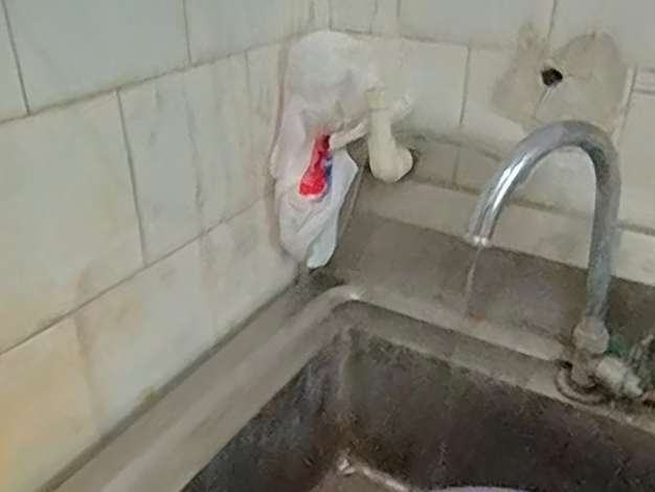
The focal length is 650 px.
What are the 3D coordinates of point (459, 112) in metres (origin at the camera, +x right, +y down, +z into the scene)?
(0.131, -0.132, 0.643)

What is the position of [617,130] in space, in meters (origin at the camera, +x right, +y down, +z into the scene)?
(0.259, -0.103, 0.578)

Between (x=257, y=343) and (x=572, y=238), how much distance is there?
1.074 feet

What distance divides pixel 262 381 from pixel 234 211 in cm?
15.9

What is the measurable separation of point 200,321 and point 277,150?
180 millimetres

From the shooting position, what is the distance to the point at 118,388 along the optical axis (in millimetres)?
531

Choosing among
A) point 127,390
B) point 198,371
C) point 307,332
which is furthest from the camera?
point 307,332

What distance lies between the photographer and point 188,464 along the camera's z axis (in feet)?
1.682

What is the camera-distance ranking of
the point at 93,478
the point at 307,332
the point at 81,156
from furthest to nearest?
the point at 307,332 > the point at 93,478 > the point at 81,156

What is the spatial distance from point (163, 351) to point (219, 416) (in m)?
0.075

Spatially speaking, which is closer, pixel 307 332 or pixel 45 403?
pixel 45 403

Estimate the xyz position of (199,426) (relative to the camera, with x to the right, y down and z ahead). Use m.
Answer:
(-0.108, 0.152, 0.545)

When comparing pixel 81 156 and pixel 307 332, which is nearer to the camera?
pixel 81 156

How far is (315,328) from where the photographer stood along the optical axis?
0.671 metres

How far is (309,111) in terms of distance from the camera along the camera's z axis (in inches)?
23.80

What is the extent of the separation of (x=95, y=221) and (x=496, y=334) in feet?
1.317

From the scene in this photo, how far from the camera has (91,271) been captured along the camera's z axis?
1.585ft

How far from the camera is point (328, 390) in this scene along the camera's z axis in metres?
0.676

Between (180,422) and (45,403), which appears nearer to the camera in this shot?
(45,403)

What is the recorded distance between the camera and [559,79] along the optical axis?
1.925 feet

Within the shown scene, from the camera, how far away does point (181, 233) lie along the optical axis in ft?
1.812

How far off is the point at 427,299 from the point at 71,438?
0.371 m

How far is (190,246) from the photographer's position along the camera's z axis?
0.567m
